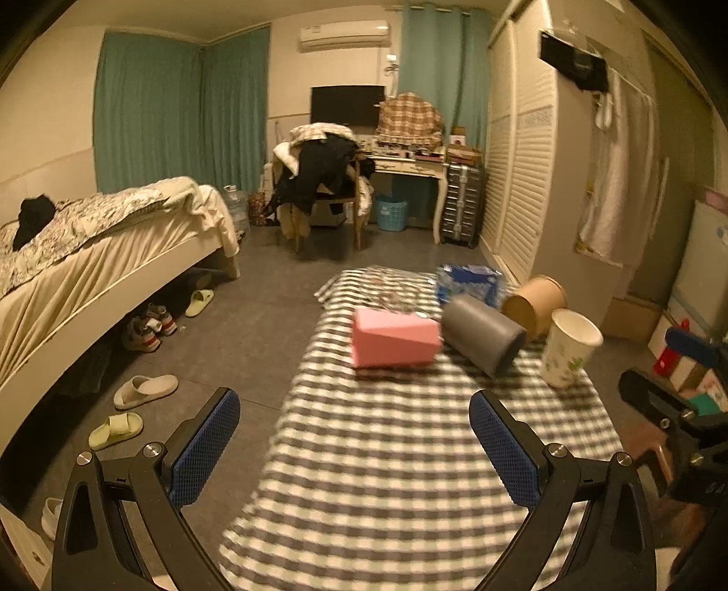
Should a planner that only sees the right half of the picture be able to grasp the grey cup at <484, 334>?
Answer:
Yes.
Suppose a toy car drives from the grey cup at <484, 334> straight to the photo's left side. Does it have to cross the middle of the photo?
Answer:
Yes.
